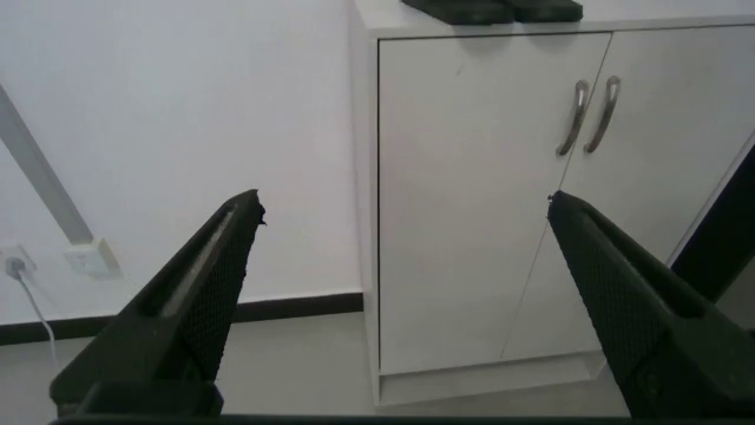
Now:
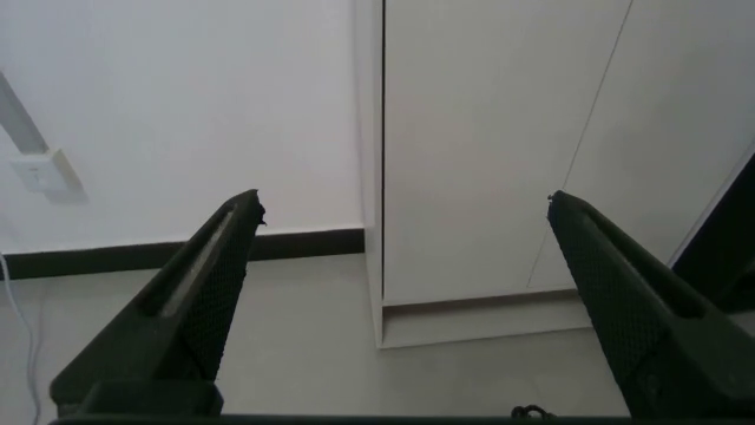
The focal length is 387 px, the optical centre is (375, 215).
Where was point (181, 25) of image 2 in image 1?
[212, 149]
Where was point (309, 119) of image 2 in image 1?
[316, 213]
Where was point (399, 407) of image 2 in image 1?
out of view
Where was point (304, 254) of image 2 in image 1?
[309, 312]
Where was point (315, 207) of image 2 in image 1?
[319, 276]
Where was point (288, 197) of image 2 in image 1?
[296, 270]
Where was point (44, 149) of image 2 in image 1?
[90, 239]
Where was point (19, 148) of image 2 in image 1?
[70, 240]
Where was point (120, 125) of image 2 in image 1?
[156, 221]
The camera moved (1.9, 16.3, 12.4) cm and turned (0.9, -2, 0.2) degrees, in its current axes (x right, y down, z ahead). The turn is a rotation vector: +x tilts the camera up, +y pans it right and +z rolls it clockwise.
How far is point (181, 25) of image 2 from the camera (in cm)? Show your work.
Match in image 1: (212, 149)
Lens distortion: small
Corrected for the turn = (212, 149) rotated by (-0.9, 2, -0.2) degrees = (228, 157)
Parallax in y = 157 − 25 = 132 px
Pixels from centre = 157 − 215 = -58 px
Depth = (focal length × move down − pixels from centre × move ahead) ÷ parallax = (387 × 16.3 − (-58) × 12.4) ÷ 132 = (6308.1 − (-719.2)) ÷ 132 = 7027.3 ÷ 132 = 53.2 cm
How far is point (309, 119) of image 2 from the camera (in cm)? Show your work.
Match in image 1: (316, 213)
Lens distortion: small
Corrected for the turn = (316, 213) rotated by (-0.9, 2, -0.2) degrees = (330, 219)
Parallax in y = 219 − 119 = 100 px
Pixels from centre = 219 − 215 = 4 px
Depth = (focal length × move down − pixels from centre × move ahead) ÷ parallax = (387 × 16.3 − 4 × 12.4) ÷ 100 = (6308.1 − 49.6) ÷ 100 = 6258.5 ÷ 100 = 62.6 cm
